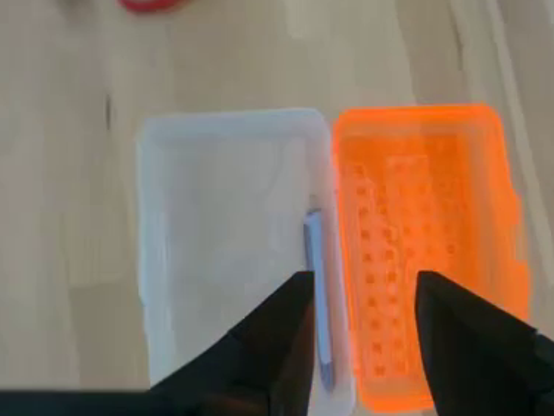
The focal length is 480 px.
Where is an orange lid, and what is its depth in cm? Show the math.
Pixel: (428, 201)
Edge pixels: (345, 263), (521, 247)
Size in pixels = √((521 - 345)² + (263 - 247)²) = 177 px
Actual size ≈ 14.6 cm
Distance from the camera = focal length · actual size / size in pixels = 480 · 14.6 / 177 = 39.6 cm
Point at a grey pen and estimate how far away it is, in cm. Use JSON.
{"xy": [313, 219], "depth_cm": 35.5}
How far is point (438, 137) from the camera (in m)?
0.390
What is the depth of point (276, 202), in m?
0.360
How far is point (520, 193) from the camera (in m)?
0.399
